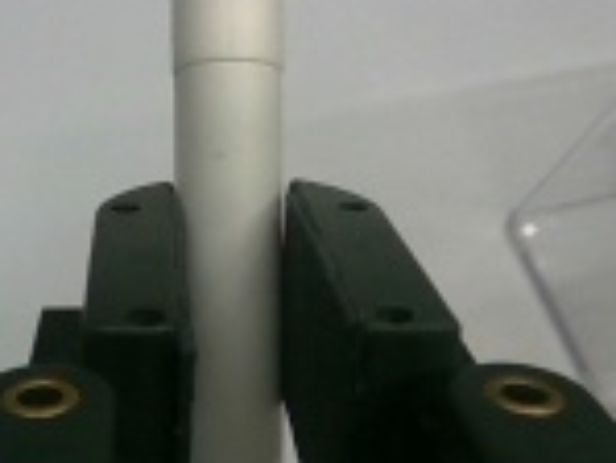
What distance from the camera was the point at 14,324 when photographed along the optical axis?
202 millimetres

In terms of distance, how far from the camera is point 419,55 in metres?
0.278

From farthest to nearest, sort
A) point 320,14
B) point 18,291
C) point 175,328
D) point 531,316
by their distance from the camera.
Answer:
point 320,14 > point 531,316 > point 18,291 > point 175,328

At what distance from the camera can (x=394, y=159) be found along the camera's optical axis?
0.256 metres

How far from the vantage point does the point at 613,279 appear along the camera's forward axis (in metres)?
0.226

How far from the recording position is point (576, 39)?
0.296 metres

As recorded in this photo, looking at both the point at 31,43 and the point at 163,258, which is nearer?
the point at 163,258

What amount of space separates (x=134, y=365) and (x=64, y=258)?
14.6 cm

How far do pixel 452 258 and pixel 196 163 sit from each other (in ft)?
0.515

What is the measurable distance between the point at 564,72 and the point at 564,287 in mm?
75

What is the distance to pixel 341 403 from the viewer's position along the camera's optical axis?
83 millimetres

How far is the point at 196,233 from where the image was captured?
0.097 m

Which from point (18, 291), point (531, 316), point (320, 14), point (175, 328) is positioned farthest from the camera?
point (320, 14)

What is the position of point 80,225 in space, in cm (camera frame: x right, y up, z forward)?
(-5.7, 0.2, 22.0)

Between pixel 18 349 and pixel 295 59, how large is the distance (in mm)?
118

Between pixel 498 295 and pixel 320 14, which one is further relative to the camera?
pixel 320 14

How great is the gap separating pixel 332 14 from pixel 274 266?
0.629 ft

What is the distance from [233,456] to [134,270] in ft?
0.079

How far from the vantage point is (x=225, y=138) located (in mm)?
95

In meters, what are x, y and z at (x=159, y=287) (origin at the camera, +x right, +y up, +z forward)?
(-0.014, -0.005, 0.082)

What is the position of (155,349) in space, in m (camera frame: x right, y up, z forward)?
(-0.013, -0.010, 0.076)

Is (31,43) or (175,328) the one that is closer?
(175,328)

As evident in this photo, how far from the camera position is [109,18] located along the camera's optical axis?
0.255 meters
